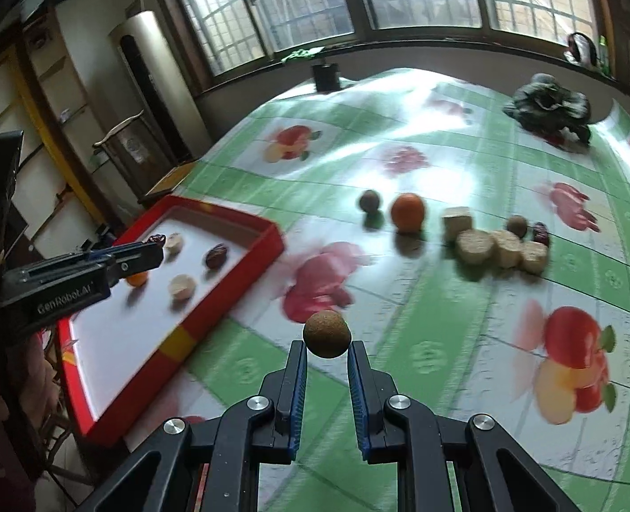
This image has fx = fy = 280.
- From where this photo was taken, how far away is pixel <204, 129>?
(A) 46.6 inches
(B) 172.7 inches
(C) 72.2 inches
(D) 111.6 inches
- C
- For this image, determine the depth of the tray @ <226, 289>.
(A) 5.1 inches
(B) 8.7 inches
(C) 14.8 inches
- B
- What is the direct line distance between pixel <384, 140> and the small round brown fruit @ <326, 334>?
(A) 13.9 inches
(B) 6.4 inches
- A
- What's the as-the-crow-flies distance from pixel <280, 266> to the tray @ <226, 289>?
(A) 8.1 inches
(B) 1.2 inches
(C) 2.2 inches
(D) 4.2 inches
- C
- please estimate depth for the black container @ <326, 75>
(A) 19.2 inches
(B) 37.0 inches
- A
